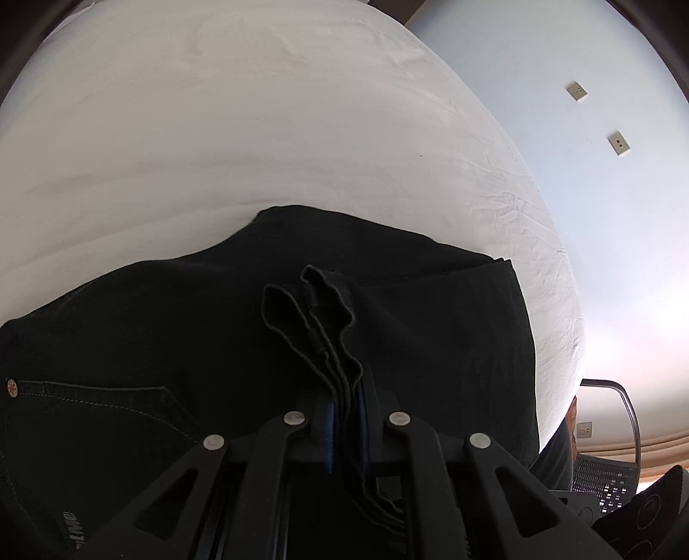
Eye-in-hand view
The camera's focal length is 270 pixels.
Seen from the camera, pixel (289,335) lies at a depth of 12.1 centimetres.
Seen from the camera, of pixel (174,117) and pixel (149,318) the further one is pixel (174,117).
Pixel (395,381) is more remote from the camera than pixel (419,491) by 10.6 centimetres.
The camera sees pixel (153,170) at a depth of 11.9 centimetres.
